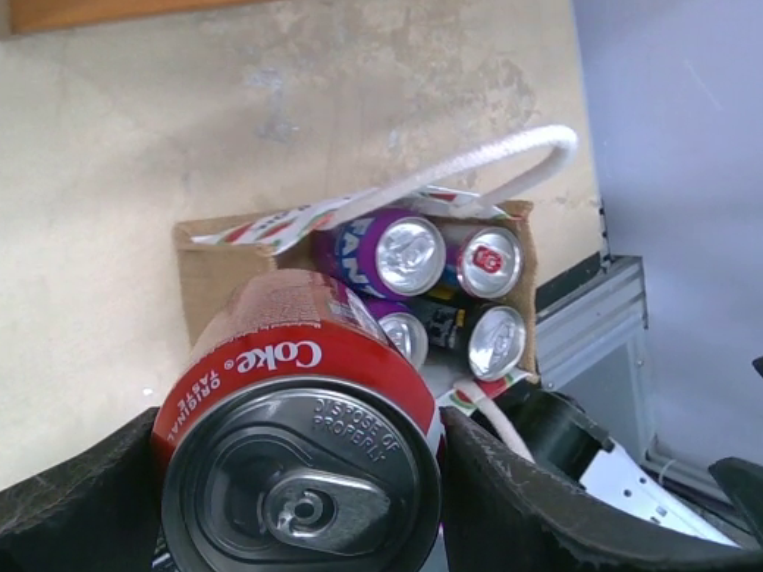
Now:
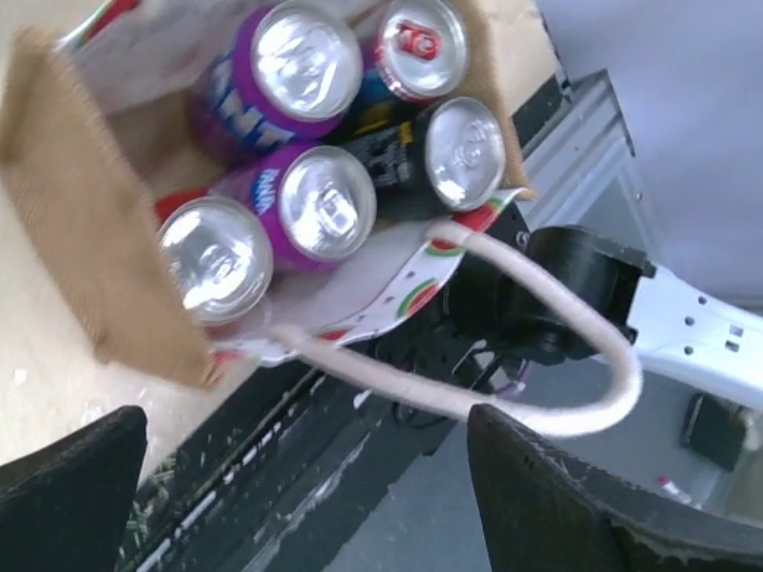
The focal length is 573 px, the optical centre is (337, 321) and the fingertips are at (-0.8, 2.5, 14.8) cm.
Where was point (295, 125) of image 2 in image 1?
[389, 292]
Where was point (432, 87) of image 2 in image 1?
[487, 291]
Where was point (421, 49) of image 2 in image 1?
[488, 265]
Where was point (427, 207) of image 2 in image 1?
[460, 367]
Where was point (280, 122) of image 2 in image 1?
[380, 288]
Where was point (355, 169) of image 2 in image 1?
[419, 330]
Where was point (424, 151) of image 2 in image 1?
[469, 336]
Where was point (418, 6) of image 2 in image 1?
[496, 236]
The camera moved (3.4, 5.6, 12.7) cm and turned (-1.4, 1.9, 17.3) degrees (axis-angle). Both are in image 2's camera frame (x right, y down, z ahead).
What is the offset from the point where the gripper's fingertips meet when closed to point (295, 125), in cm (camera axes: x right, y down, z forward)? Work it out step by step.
Same point in image 1: (389, 292)
Lens distortion: small
With the camera's turn undone = (389, 292) rotated by (1.4, -1.9, -17.3) degrees = (357, 267)
Parallax in y = 267 - 125 = 142 px
Pixels from centre = 267 - 321 = -54 px
Depth = (focal length * move down - pixels from centre * move ahead) / parallax = (573 * 5.6 - (-54) * 12.7) / 142 = (3208.8 - (-685.8)) / 142 = 3894.6 / 142 = 27.4 cm
Right of the camera = (x - centre x) * depth / focal length = (295 - 337) * 27.4 / 573 = -2.0 cm
Down from the camera = (y - centre y) * depth / focal length = (125 - 321) * 27.4 / 573 = -9.4 cm
From the fingertips = (right, down, depth) - fingertips = (-2.0, -9.4, 27.4) - (-0.8, 2.5, 14.8) = (-1.2, -11.9, 12.6) cm
If I closed now, would that point be between the fingertips? no
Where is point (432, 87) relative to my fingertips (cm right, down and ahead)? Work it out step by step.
Same point in image 1: (487, 291)
Lens distortion: small
With the camera's turn undone = (487, 291) rotated by (1.4, -1.9, -17.3) degrees = (450, 237)
Parallax in y = 237 - 87 = 150 px
Pixels from centre = 237 - 321 = -84 px
Depth = (focal length * move down - pixels from centre * move ahead) / parallax = (573 * 5.6 - (-84) * 12.7) / 150 = (3208.8 - (-1066.8)) / 150 = 4275.6 / 150 = 28.5 cm
Right of the camera ~ 4.7 cm
Down from the camera ~ -11.8 cm
From the fingertips = (right, down, depth) - fingertips = (4.7, -11.8, 28.5) - (-0.8, 2.5, 14.8) = (5.5, -14.3, 13.7) cm
If I closed now, would that point be between the fingertips? no
